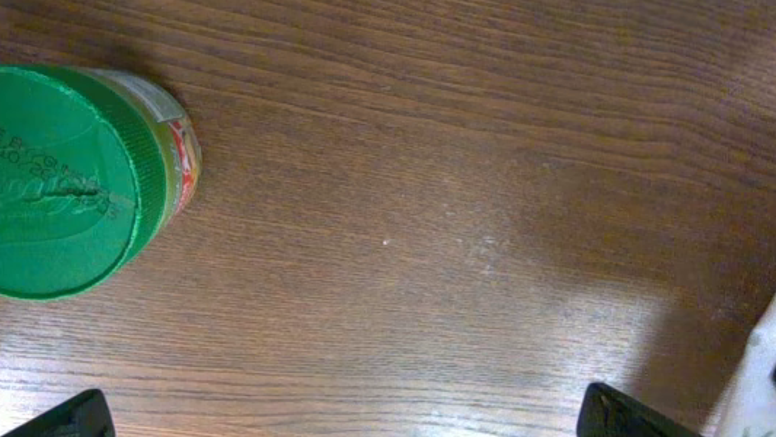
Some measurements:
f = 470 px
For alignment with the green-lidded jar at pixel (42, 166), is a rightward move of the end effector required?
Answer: no
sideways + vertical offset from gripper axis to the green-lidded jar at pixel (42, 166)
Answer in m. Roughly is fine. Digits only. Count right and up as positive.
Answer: [-0.08, 0.04]
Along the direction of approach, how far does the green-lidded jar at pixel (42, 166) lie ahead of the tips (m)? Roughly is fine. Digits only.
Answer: 0.05
